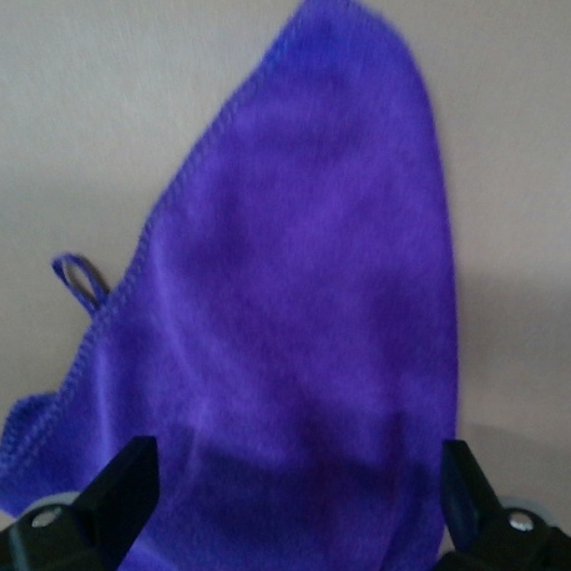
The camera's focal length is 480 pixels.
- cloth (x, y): column 296, row 347
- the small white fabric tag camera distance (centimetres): not visible
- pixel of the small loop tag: column 80, row 281
